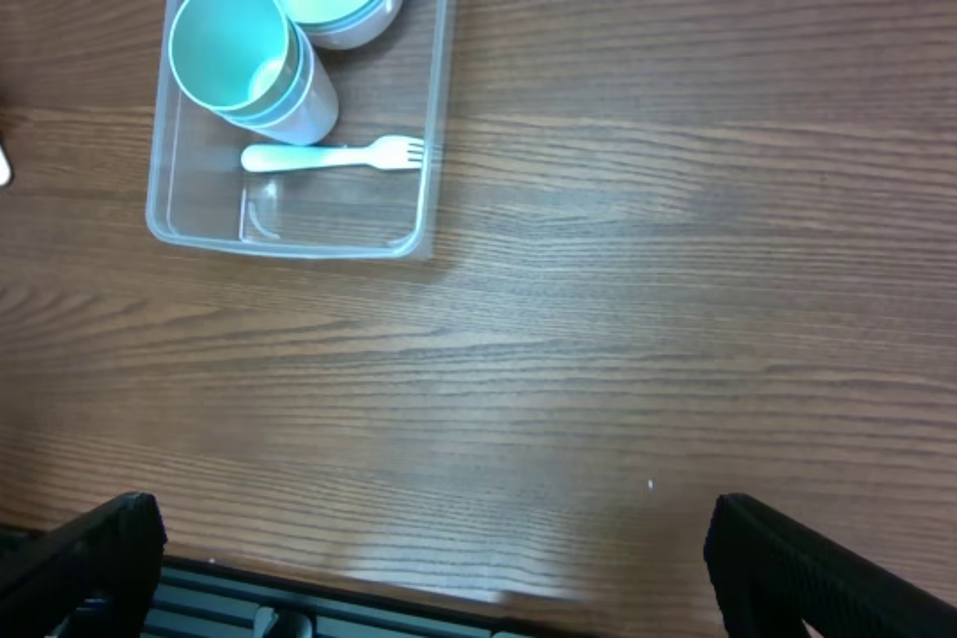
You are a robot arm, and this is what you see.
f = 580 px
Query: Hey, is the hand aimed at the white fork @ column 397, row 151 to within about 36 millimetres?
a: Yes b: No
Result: a
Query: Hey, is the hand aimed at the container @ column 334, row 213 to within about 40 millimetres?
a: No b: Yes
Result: a
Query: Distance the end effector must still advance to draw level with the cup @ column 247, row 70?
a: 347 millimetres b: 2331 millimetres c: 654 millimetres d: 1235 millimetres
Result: a
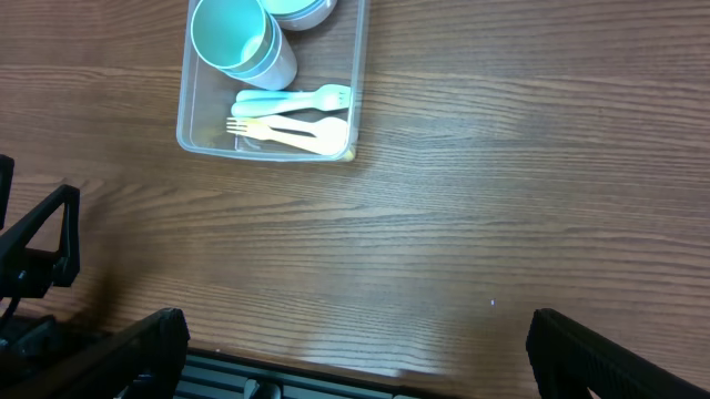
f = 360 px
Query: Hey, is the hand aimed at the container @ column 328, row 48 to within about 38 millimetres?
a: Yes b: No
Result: b
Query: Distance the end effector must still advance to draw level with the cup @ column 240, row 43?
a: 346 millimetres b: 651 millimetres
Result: a
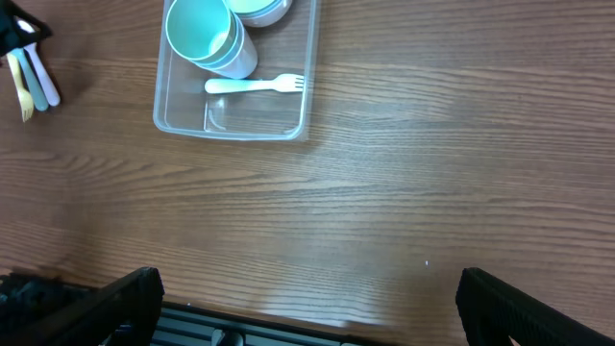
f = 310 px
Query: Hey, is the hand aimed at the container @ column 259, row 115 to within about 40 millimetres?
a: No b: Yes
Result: a
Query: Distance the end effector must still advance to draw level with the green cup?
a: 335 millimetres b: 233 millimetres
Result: a
